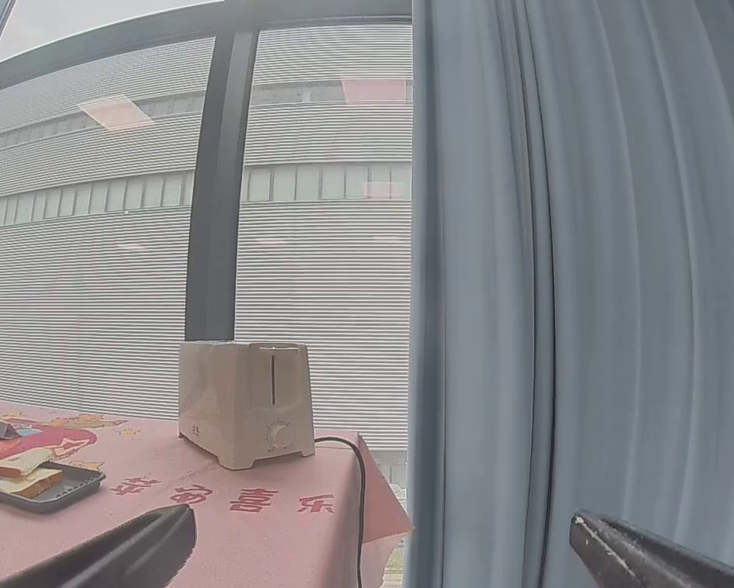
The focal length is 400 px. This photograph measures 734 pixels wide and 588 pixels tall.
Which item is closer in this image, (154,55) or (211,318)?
(211,318)

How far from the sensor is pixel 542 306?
85.4 centimetres

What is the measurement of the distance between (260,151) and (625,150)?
3.280 feet

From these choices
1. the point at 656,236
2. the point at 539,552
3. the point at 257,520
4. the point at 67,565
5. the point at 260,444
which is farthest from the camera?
the point at 656,236

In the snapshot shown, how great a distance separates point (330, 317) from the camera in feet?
3.531

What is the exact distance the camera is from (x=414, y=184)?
2.990ft

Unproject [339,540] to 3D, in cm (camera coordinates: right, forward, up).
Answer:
(-2.7, 33.6, -22.7)

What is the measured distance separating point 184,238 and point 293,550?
103.0 centimetres

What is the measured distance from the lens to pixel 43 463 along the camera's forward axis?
387mm

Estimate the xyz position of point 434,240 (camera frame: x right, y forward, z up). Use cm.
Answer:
(14.9, 89.5, 11.9)

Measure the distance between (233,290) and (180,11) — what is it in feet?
3.340

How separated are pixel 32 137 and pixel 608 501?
7.270 ft

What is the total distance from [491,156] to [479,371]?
450 mm

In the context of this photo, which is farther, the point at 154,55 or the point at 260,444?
the point at 154,55

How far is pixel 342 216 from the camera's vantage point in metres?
1.102

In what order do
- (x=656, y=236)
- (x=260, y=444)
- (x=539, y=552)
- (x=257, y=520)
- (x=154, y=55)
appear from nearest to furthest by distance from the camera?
(x=257, y=520) → (x=260, y=444) → (x=539, y=552) → (x=656, y=236) → (x=154, y=55)

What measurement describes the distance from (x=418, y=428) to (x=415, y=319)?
24.2 centimetres

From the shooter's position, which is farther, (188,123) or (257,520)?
(188,123)

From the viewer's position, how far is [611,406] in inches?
33.11

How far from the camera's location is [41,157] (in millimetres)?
1229

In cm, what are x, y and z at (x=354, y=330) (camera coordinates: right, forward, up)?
(-3.4, 106.6, -9.7)

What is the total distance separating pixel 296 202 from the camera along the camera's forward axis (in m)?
1.118

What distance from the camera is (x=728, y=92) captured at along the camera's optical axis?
0.890 m
